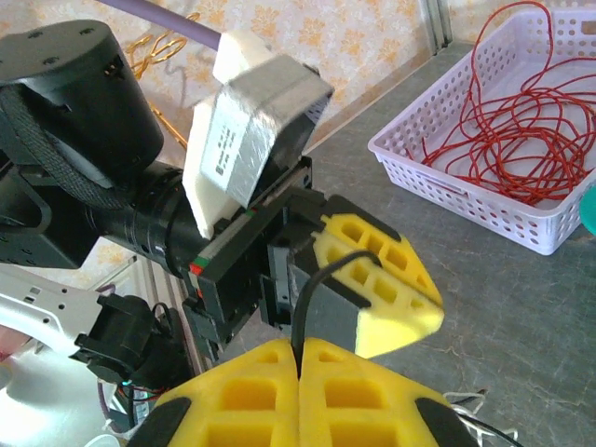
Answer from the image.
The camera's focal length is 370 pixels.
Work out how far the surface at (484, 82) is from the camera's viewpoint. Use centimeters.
56.5
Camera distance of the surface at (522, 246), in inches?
15.7
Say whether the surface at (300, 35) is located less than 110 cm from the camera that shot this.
Yes.
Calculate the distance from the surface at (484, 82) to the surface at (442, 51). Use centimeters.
21.4
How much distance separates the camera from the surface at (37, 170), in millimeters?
184
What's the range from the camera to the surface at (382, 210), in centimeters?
52.4
